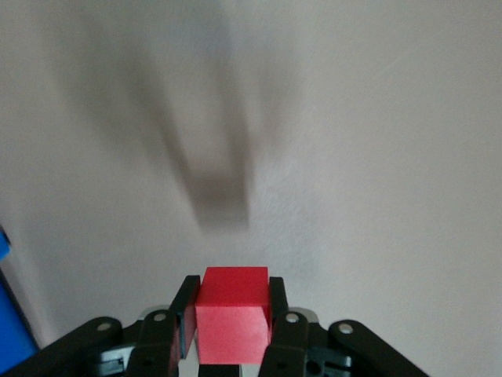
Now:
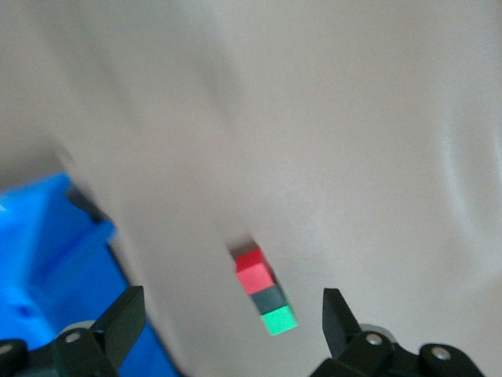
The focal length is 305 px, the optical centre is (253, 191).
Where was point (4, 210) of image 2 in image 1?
out of view
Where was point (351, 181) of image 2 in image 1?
[388, 255]
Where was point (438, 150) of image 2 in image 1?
out of view
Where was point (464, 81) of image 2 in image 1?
out of view
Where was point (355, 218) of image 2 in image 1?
[374, 303]
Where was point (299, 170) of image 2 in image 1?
[317, 224]
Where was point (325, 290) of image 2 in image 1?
on the gripper
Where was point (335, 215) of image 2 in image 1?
[347, 293]
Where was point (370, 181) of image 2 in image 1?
[414, 262]
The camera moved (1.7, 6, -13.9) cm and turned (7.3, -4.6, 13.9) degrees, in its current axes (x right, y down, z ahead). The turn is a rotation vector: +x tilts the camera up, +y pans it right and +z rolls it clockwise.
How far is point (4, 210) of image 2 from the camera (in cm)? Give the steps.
In image 1: out of view, so can't triangulate
Depth ≈ 29.4 cm
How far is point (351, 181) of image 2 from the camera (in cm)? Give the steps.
In image 1: (388, 255)
Lens distortion: small
With the camera's turn undone = (388, 255) rotated by (-7.3, 4.6, -13.9) degrees = (440, 260)
Shift in x = 440 - 351 = 89 px
Pixels from centre = 440 - 253 = 187 px
Depth = (focal length * move right - pixels from centre * move ahead) / shift = (305 * 1.7 - 187 * (-13.9)) / 89 = (518.5 - (-2599.3)) / 89 = 3117.8 / 89 = 35.0 cm
